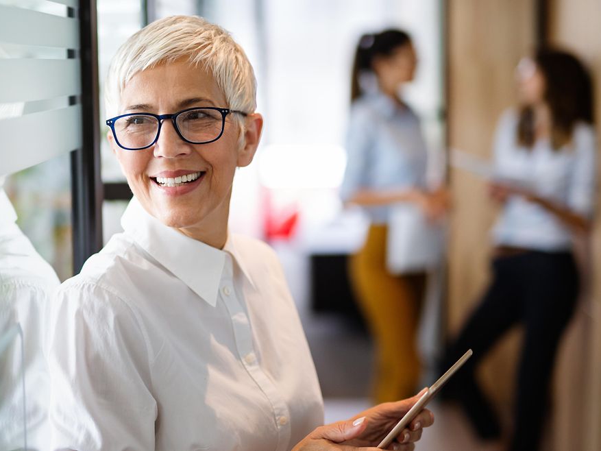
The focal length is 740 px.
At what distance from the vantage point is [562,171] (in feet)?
9.44

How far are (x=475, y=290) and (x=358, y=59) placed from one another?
4.51 feet

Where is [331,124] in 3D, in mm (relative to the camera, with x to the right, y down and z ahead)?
(257, -846, 6231)

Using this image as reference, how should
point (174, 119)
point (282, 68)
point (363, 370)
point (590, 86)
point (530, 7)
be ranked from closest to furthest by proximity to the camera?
point (174, 119) < point (590, 86) < point (530, 7) < point (363, 370) < point (282, 68)

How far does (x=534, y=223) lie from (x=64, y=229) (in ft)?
7.03

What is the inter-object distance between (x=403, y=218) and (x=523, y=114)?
0.65 metres

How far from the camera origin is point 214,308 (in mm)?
1073

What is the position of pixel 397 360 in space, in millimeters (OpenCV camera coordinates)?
(413, 572, 3178)

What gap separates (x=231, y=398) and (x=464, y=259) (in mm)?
2856

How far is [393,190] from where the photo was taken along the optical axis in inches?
122

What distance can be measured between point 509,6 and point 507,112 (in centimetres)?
51

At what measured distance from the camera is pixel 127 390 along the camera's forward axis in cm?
91

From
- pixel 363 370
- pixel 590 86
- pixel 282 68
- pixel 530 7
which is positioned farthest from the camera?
pixel 282 68

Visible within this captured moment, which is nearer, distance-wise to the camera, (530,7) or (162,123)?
(162,123)

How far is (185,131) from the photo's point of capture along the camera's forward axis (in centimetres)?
100

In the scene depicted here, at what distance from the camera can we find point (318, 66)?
6085mm

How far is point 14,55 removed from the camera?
927 mm

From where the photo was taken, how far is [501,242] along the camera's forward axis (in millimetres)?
3017

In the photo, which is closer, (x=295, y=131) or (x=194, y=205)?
(x=194, y=205)

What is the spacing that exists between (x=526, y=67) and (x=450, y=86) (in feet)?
2.30

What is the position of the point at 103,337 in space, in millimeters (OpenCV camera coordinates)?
(-241, 137, 898)

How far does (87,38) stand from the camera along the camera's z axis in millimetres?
1157

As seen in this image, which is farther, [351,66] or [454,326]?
[454,326]
